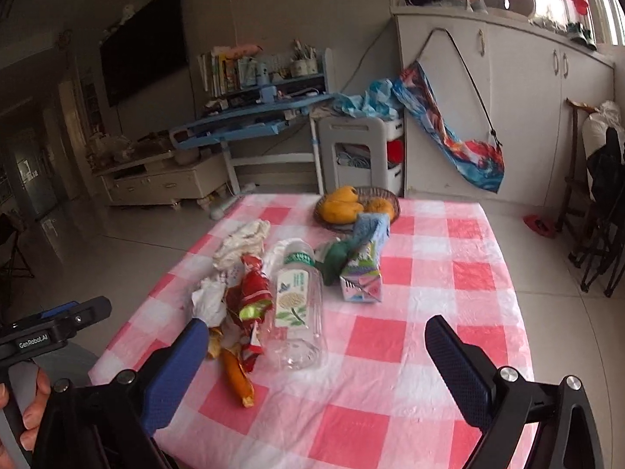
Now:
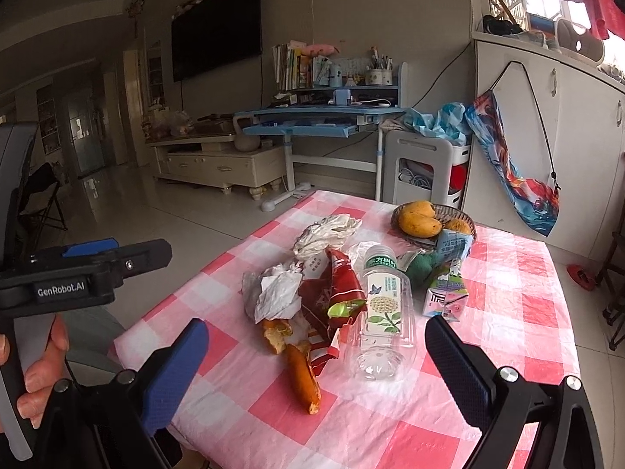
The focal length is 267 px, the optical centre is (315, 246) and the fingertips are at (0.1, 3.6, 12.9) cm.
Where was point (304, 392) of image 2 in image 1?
[237, 389]
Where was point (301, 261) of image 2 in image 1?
[224, 271]
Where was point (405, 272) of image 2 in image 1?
[320, 263]
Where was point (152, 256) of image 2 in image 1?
[95, 309]
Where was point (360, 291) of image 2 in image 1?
[267, 292]
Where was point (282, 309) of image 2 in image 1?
[211, 319]
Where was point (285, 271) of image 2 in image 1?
[211, 283]
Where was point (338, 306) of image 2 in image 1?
[247, 309]
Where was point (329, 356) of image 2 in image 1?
[256, 354]
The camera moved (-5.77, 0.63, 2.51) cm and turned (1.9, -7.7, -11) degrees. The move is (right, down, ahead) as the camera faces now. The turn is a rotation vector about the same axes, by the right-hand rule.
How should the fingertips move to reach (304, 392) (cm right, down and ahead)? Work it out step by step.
Match in image 1: (237, 389)
Lens distortion: too large to triangulate
Estimated depth ≈ 19.2 cm
Right of the camera ≈ -0.9 cm
Down from the camera ≈ 11.7 cm
Offset = (right, down, depth) - fingertips = (-0.9, 11.7, 19.2) - (0.1, 3.6, 12.9) = (-1.0, 8.1, 6.3) cm
Would closing now pinch that exact spot? no
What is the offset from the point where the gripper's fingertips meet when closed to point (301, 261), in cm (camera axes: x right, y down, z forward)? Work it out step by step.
Match in image 1: (224, 271)
Lens distortion: too large to triangulate
Estimated depth ≈ 30.3 cm
Right of the camera = (x - centre x) × depth / focal length = (301 - 315) × 30.3 / 267 = -1.6 cm
Down from the camera = (y - centre y) × depth / focal length = (261 - 246) × 30.3 / 267 = 1.7 cm
Offset = (right, down, depth) - fingertips = (-1.6, 1.7, 30.3) - (0.1, 3.6, 12.9) = (-1.7, -1.9, 17.4) cm
Would closing now pinch that exact spot? no
